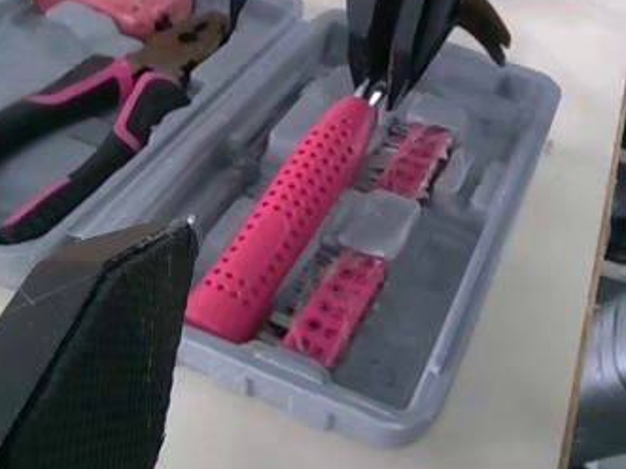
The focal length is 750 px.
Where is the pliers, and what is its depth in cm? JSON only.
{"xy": [146, 82], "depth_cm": 29.3}
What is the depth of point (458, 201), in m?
0.28
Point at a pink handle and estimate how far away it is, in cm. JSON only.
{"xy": [229, 303], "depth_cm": 22.1}
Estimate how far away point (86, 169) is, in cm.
25.9
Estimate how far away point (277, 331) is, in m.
0.23
